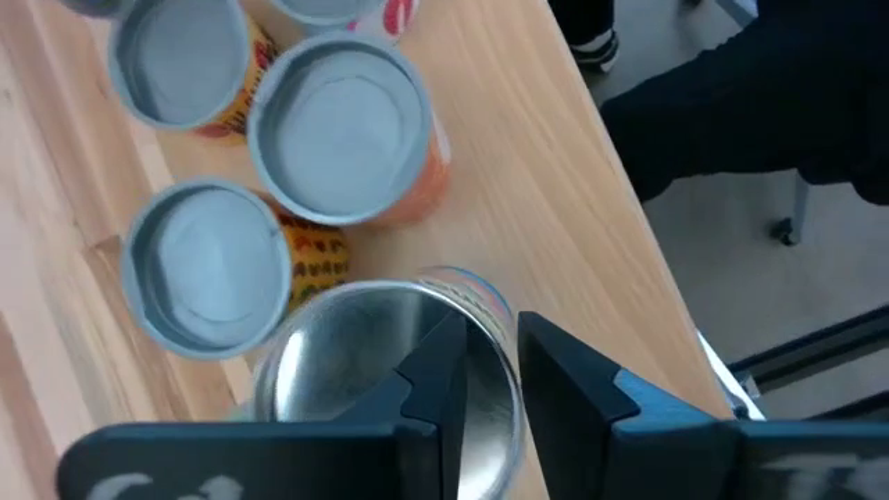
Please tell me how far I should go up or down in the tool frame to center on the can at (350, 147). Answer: up by 37 millimetres
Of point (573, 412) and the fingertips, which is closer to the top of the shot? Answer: the fingertips
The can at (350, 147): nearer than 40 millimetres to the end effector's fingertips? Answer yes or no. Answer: no
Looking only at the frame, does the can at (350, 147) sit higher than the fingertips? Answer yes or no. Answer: yes
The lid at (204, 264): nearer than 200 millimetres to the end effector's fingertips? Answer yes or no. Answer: yes
